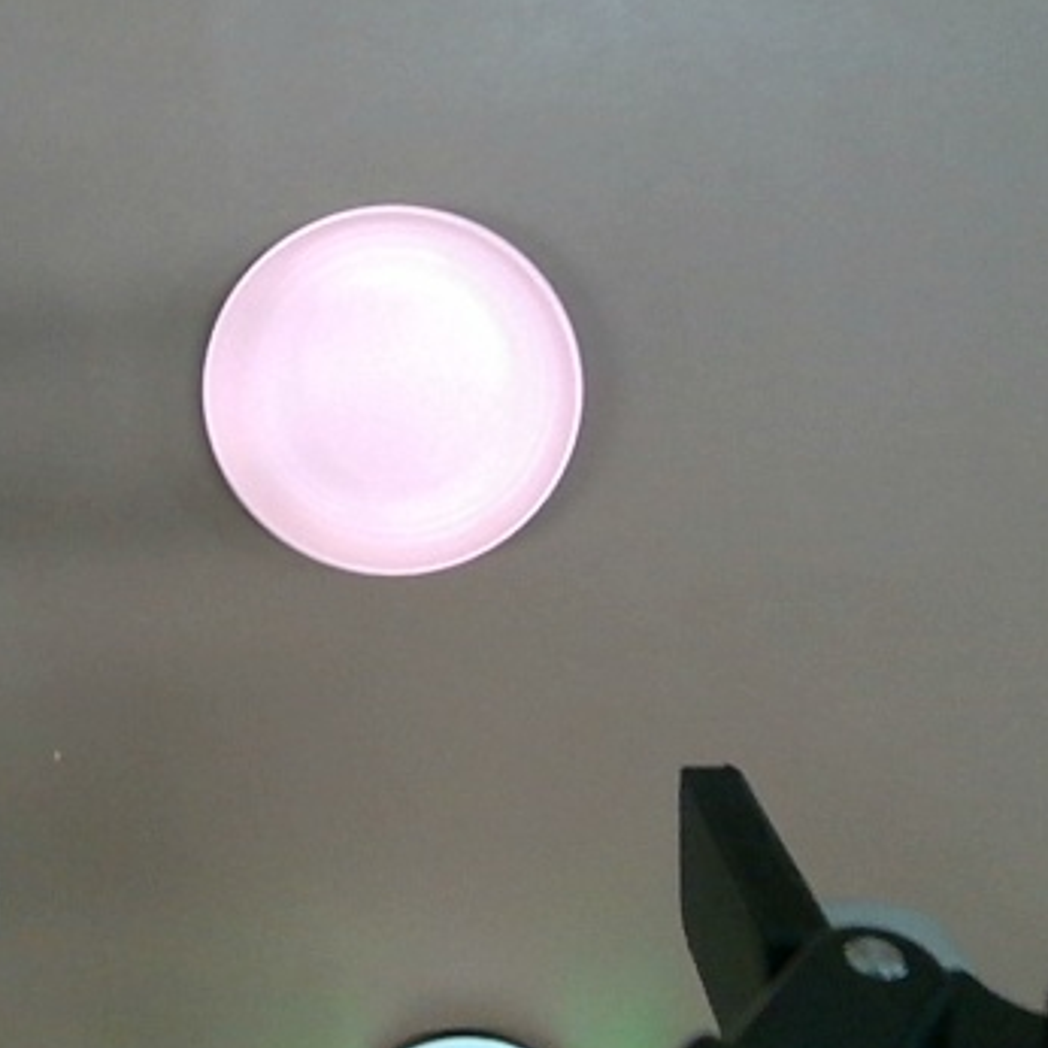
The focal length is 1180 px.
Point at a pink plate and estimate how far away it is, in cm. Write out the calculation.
Pixel: (392, 389)
Edges: (201, 392), (583, 392)
Apparent size = 583 - 201 = 382 px
True size ~ 20.1 cm
Distance = focal length * true size / apparent size = 1180 * 20.1 / 382 = 62.1 cm
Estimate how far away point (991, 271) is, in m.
0.62
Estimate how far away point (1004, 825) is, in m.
0.69
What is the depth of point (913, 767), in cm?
67.9
